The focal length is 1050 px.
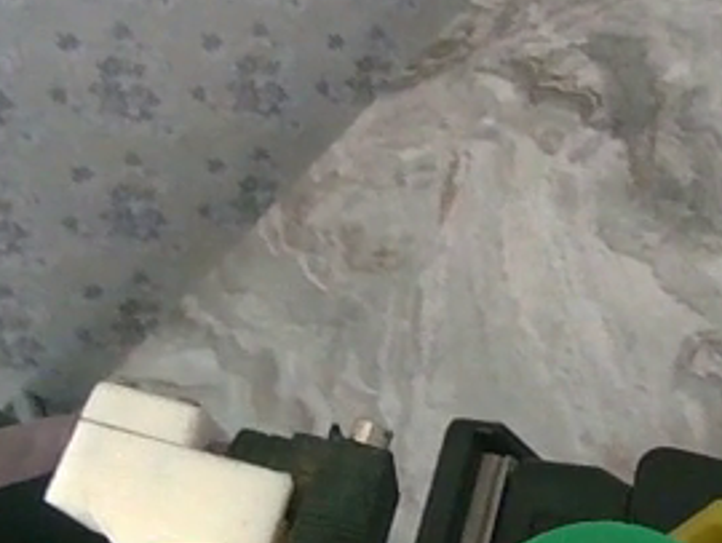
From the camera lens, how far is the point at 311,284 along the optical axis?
608 millimetres

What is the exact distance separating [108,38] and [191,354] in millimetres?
195

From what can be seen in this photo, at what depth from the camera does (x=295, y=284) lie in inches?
24.27

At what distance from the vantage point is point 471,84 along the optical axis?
61.7cm

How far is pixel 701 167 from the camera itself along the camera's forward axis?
0.480 metres

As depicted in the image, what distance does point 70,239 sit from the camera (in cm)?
69.4

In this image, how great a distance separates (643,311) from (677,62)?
5.77 inches

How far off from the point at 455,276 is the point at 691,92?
15.3cm

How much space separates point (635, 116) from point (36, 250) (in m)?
0.386

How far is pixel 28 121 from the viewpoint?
0.644 meters

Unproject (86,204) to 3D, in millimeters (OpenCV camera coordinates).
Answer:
(-172, -44, 687)

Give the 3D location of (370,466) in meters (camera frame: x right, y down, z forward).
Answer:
(0.001, 0.023, 0.127)

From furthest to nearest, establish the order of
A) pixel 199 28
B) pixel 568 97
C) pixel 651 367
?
pixel 199 28, pixel 568 97, pixel 651 367

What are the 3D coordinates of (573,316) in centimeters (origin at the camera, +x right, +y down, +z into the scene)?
(10.0, 2.1, 48.3)

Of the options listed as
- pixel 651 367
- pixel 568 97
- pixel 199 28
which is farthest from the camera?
pixel 199 28

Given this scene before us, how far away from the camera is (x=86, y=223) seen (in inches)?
27.28

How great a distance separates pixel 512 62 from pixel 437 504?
18.04 inches

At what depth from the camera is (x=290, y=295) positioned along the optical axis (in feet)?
2.019

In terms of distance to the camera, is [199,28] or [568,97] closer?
[568,97]

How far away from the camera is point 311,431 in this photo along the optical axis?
21.58 inches

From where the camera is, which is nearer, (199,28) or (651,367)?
(651,367)

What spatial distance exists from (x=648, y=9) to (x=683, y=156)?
0.112m

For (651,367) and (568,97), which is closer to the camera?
(651,367)
